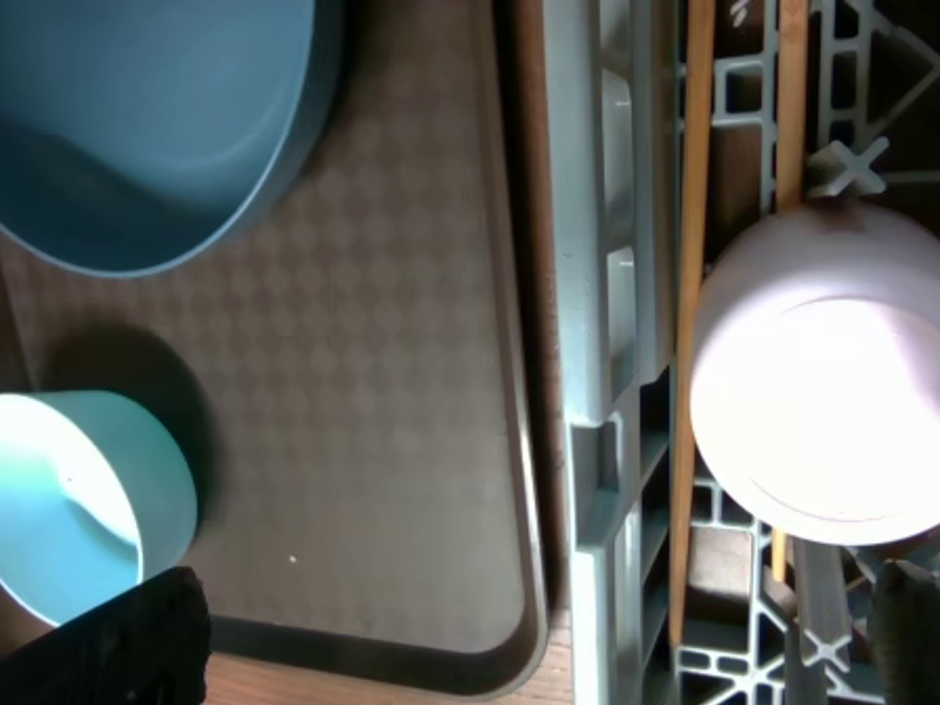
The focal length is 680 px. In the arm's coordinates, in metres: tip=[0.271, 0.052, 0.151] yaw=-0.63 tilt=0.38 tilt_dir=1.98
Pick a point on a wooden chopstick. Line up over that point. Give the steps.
Wooden chopstick: pixel (699, 101)
Going straight down, the gripper lands at: (634, 434)
Gap right in the image ≈ 0.006 m
Gap up in the image ≈ 0.087 m
Image right, in the arm's axes = (cos(yaw), sin(yaw)) = (cos(-0.63), sin(-0.63)) = (0.808, -0.589)
Image up, in the arm's axes = (-sin(yaw), cos(yaw)) = (0.589, 0.808)
Move = gap right × image right + gap up × image up = 0.006 × (0.808, -0.589) + 0.087 × (0.589, 0.808) = (0.056, 0.067) m
Goal = tip + move = (0.271, 0.052) + (0.056, 0.067) = (0.327, 0.119) m
Length of the move = √(0.056² + 0.067²) = 0.087 m
Lined up to begin with (within 0.02 m)? 0.087 ≥ 0.02, so no
